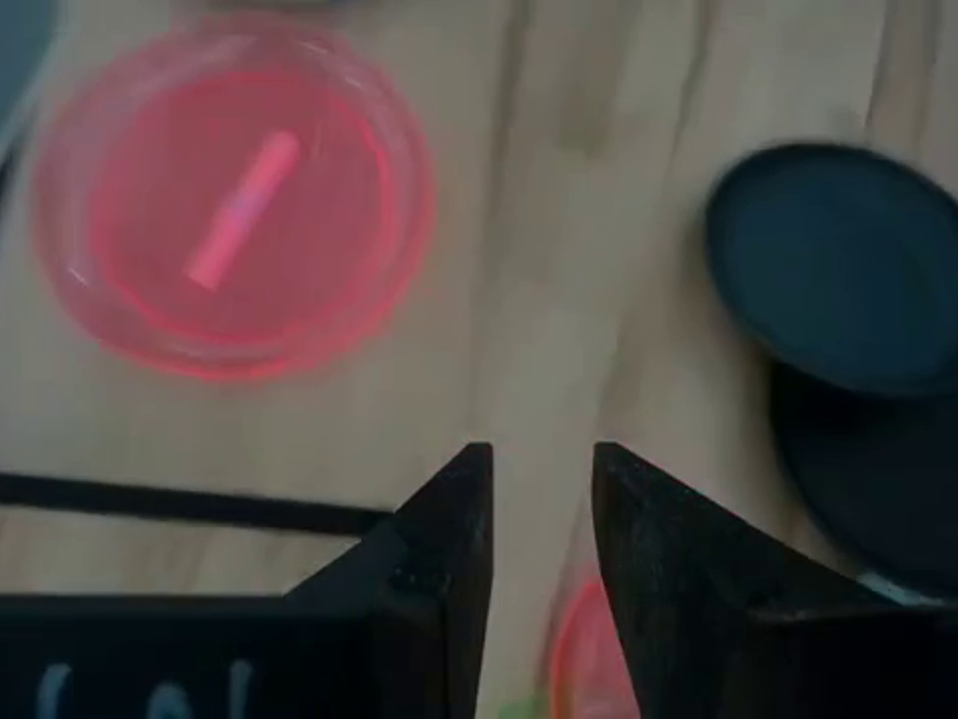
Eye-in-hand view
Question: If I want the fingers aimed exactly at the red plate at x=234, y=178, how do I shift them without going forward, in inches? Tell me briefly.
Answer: Jog 4.6 inches to the left and 1.5 inches up.

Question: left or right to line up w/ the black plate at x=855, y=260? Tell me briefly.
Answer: Looks like right.

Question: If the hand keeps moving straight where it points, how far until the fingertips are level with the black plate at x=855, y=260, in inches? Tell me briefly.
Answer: About 13.1 inches along the axis.

